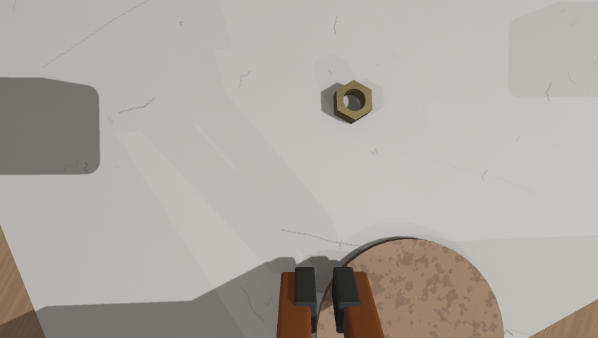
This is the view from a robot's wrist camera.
For the fingertips to be even with the nut, the arm must advance 0.044 metres.
For the fingertips to be even with the surface at (302, 167), the arm must advance 0.030 metres.
For the fingertips to be even with the surface at (515, 35), the arm must advance 0.069 metres.
For the fingertips to be even with the surface at (514, 96), the arm must advance 0.054 metres.
Centering the claw on the coaster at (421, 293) means moving it 0.044 metres to the right and 0.009 metres down.
Along the camera's viewing axis, the coaster is 0.135 metres out.
Along its own axes, the gripper should go toward the surface at (302, 167) by 0.009 metres to the left and 0.040 metres up.
